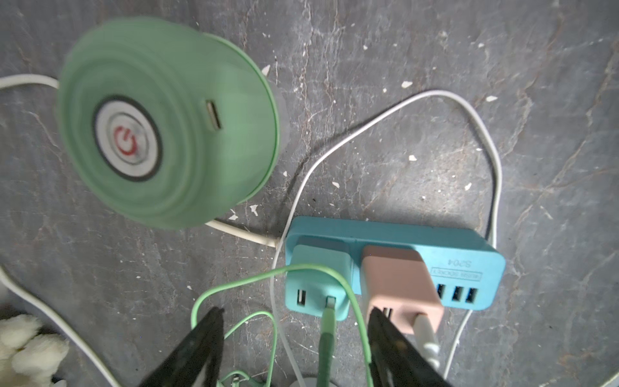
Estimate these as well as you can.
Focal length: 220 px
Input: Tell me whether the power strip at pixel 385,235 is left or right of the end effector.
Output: Right.
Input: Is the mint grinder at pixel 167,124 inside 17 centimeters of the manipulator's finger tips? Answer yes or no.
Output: Yes.
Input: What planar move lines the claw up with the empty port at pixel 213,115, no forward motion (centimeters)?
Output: Left: 2.9 centimeters and up: 7.7 centimeters.
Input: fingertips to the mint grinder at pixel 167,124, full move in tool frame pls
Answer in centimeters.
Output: Left: 4.5 centimeters, up: 7.5 centimeters and forward: 1.3 centimeters.
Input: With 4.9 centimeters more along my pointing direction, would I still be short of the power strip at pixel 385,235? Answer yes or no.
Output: Yes.
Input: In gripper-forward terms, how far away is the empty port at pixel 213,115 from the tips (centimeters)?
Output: 1.3 centimeters.
